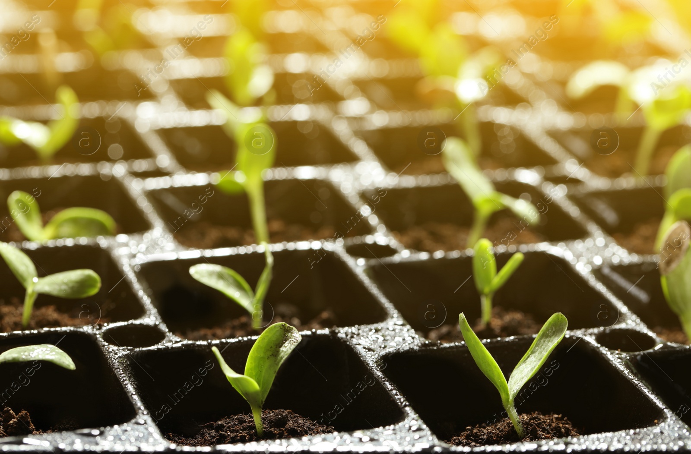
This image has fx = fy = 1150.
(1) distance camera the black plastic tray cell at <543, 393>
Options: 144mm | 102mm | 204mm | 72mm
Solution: 204mm
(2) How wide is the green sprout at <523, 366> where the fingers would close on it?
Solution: 16mm
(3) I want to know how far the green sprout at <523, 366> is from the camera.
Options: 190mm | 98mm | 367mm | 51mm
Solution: 190mm
